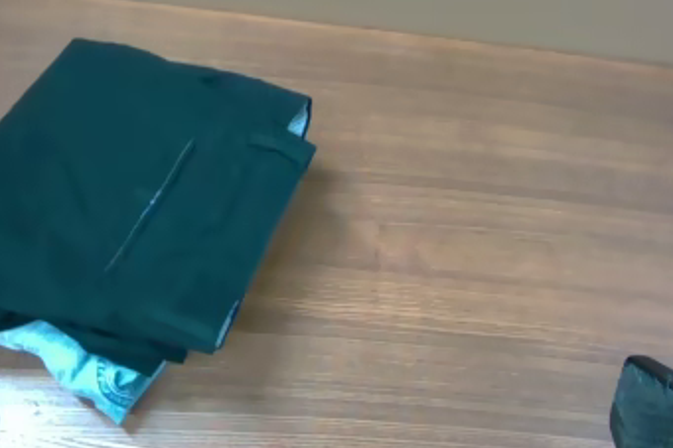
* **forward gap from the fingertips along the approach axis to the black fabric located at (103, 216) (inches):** 13.9
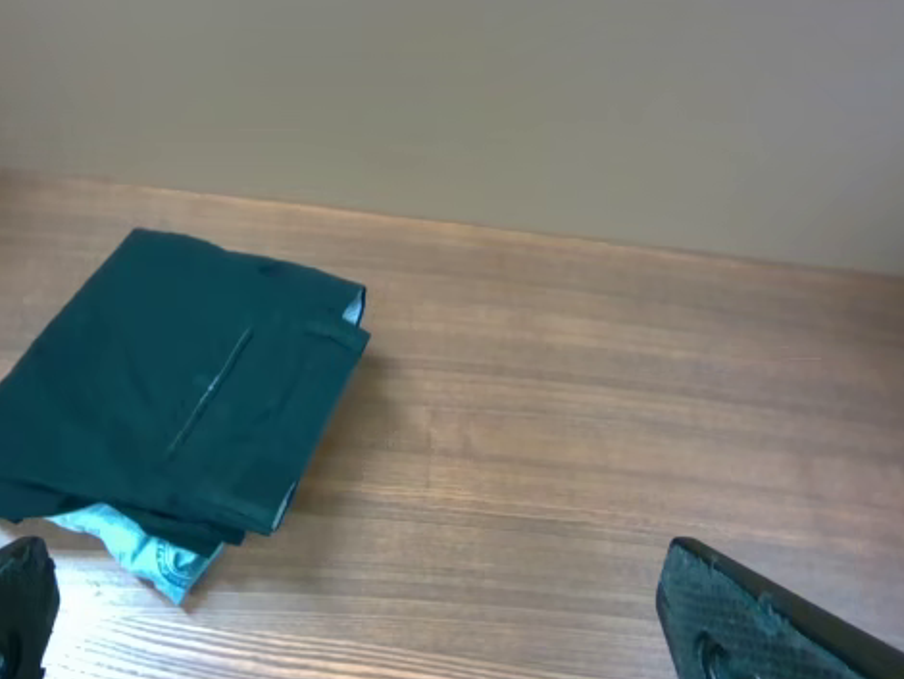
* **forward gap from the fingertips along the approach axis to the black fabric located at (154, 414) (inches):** 13.4
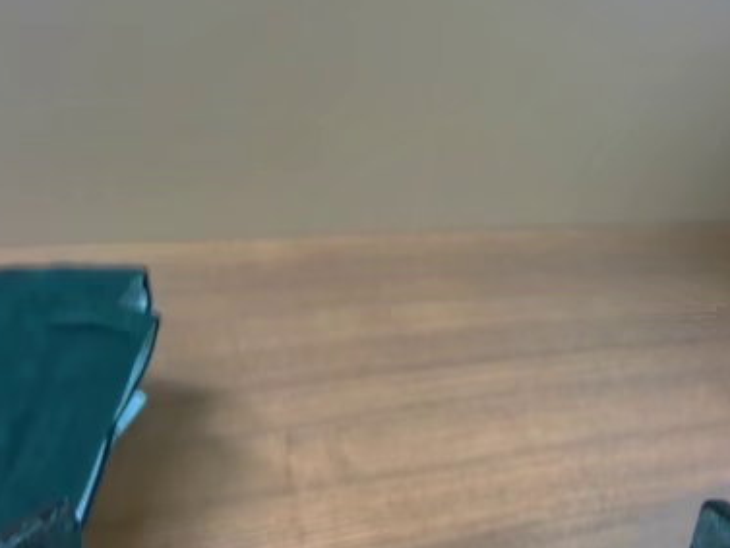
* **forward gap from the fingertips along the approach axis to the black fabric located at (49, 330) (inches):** 8.3
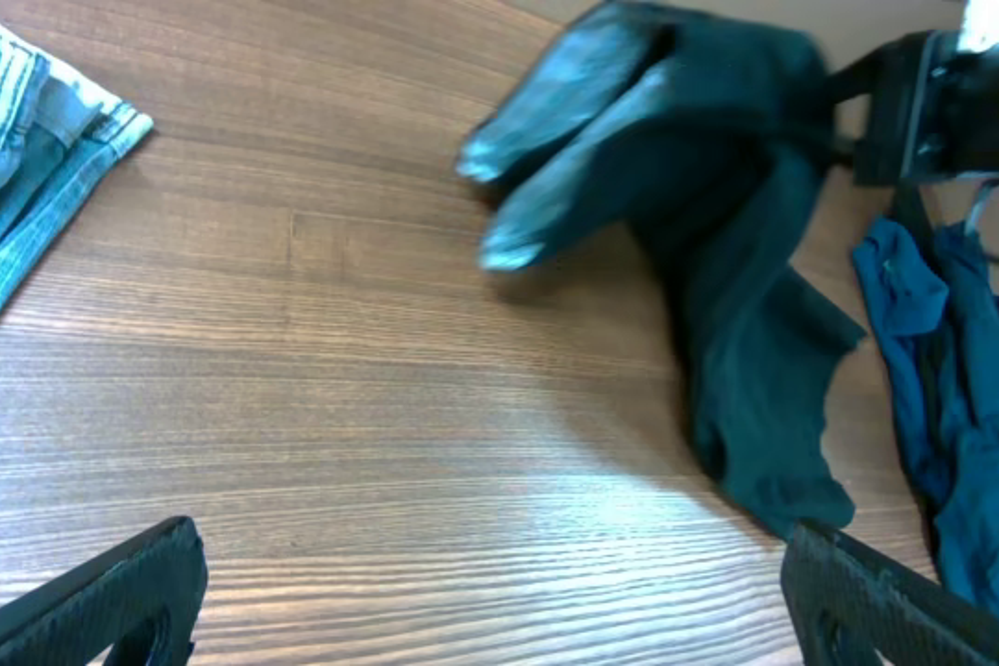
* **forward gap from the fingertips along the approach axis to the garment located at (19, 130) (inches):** 9.1
